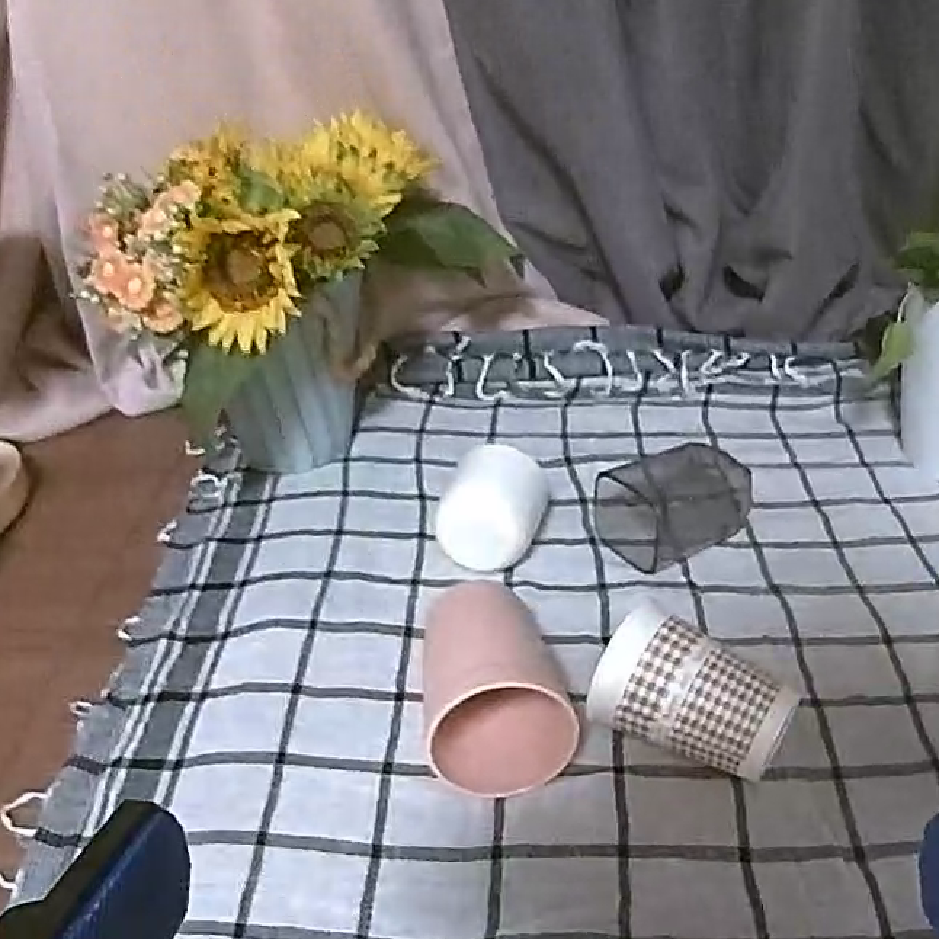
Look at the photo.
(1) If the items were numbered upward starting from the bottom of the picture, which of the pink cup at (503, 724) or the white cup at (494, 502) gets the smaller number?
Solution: The pink cup
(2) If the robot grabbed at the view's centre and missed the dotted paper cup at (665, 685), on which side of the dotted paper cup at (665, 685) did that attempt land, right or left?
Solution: Left
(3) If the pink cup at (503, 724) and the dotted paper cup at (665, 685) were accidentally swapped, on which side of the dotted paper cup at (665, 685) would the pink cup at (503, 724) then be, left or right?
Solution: Right
